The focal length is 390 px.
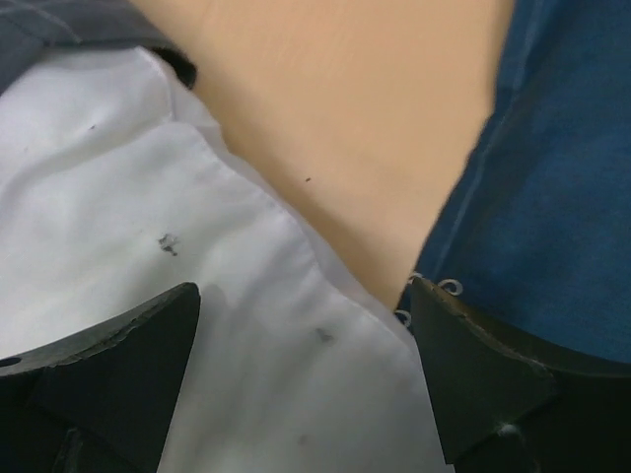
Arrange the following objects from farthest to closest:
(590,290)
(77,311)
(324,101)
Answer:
(324,101) > (590,290) > (77,311)

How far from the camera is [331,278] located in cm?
16.2

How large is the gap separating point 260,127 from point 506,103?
0.572 ft

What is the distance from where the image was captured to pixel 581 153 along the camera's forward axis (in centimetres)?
20.8

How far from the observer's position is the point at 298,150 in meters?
0.291

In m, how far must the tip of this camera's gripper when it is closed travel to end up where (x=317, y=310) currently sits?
0.014

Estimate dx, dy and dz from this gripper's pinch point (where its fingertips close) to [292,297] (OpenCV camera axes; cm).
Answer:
(-0.5, 0.5, 0.5)

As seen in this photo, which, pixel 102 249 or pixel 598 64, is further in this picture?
pixel 598 64

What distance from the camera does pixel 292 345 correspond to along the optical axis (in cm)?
15.1

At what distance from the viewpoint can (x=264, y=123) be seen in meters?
0.297

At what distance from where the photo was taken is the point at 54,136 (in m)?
0.155

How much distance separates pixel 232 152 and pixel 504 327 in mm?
251

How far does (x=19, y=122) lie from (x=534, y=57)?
11.16 inches

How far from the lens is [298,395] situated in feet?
0.487

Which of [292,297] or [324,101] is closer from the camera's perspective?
[292,297]

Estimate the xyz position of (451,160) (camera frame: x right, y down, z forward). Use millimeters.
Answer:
(94, -53, 271)

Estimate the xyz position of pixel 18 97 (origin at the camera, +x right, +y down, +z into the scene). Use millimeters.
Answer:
(-126, -58, 161)

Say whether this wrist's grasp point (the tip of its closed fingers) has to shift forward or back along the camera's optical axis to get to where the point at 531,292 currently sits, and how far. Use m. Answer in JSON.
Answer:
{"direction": "forward", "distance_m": 0.058}

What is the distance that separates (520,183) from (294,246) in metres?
0.148

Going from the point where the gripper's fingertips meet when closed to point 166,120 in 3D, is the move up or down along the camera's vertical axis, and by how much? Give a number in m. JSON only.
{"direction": "up", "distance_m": 0.069}

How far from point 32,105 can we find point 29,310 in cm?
8.4

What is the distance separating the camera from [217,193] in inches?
6.25

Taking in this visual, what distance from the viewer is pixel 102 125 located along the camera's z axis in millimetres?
158

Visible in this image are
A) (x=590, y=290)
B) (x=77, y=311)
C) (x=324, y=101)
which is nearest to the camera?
(x=77, y=311)

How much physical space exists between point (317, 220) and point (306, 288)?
132 millimetres

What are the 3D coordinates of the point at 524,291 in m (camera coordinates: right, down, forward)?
(0.113, 0.030, 0.210)

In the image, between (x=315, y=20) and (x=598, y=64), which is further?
(x=315, y=20)
